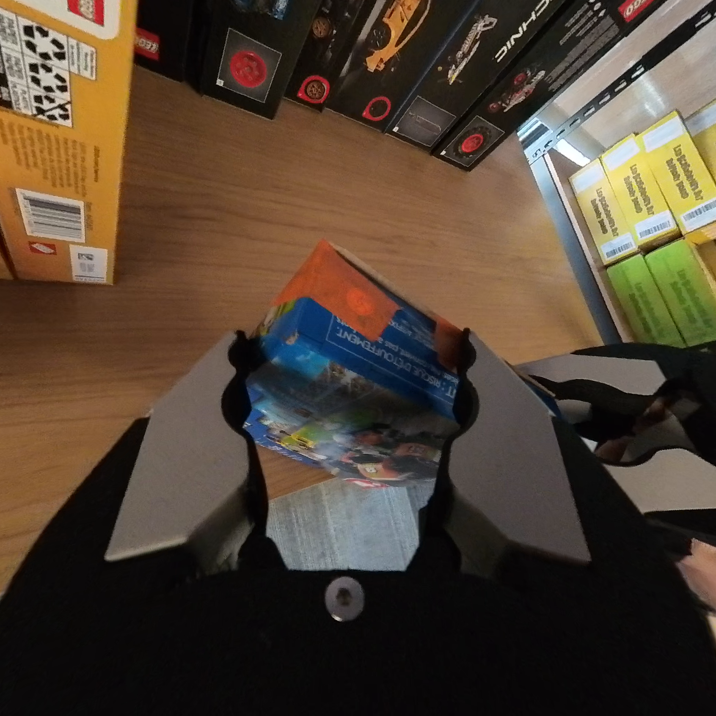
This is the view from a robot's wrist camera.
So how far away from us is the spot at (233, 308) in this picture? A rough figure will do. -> 26 cm.
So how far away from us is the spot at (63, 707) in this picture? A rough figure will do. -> 4 cm.
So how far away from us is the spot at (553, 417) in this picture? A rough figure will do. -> 9 cm.
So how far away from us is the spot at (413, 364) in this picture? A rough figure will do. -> 13 cm.
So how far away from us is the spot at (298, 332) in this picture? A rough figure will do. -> 11 cm.
